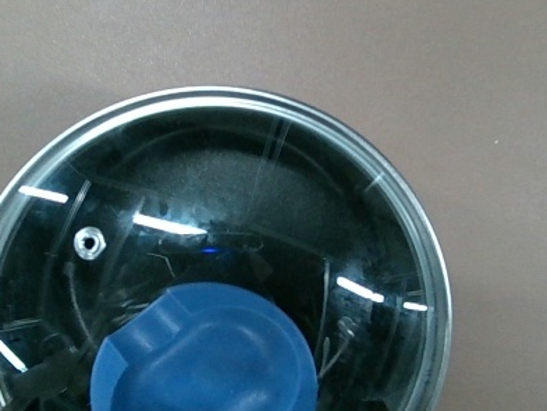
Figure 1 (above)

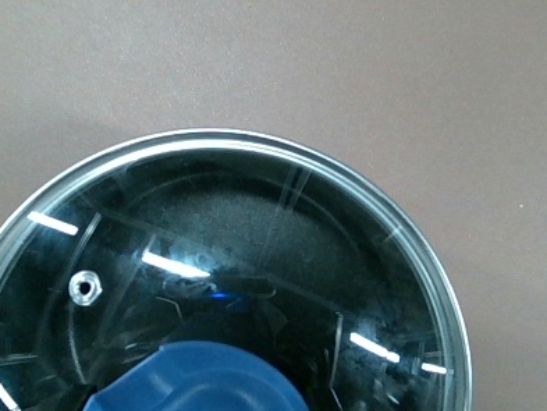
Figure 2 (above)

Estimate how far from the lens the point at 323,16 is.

10.4 inches

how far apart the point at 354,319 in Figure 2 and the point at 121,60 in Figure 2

6.4 inches

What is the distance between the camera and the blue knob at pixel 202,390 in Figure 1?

5.7 inches

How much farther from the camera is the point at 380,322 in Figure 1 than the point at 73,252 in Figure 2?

1.4 inches

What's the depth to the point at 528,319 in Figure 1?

11.8 inches

